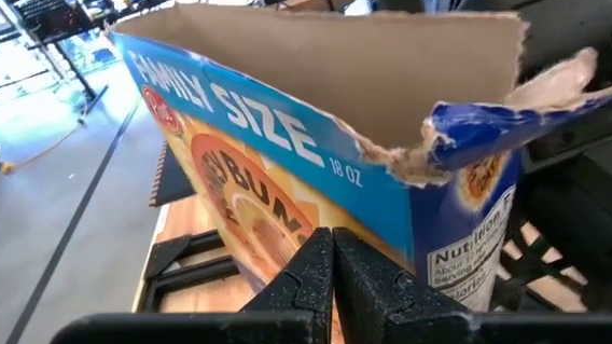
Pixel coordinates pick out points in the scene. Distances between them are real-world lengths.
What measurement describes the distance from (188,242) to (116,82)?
436.9 centimetres

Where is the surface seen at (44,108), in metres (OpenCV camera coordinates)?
(-2.973, -0.722, 3.882)

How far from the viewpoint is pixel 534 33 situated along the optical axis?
0.529 feet

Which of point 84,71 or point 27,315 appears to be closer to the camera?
point 27,315

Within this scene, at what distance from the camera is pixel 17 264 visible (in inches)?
78.14

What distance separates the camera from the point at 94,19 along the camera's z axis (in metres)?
3.291

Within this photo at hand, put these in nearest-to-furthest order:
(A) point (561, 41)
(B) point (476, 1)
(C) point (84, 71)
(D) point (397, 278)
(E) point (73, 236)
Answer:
(D) point (397, 278) → (A) point (561, 41) → (B) point (476, 1) → (E) point (73, 236) → (C) point (84, 71)

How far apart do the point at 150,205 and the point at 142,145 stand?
854 mm

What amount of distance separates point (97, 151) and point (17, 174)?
2.604ft

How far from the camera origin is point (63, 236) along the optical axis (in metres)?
2.081

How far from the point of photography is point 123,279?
166.5 cm

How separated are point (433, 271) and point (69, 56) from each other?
4484mm

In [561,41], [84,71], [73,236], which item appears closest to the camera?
[561,41]

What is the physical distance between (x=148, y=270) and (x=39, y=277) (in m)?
1.930

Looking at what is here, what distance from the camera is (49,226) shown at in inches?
86.96

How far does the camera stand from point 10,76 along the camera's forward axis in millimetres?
3589

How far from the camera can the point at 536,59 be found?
0.532ft

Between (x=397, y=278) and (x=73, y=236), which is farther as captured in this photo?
(x=73, y=236)

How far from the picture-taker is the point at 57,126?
347.9 cm

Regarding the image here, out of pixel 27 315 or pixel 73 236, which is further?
pixel 73 236

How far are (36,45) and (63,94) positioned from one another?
599 mm

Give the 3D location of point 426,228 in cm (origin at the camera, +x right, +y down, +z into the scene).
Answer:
(3.1, 1.5, 9.0)

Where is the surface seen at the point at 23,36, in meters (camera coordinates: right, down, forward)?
(-2.700, -1.295, 3.272)
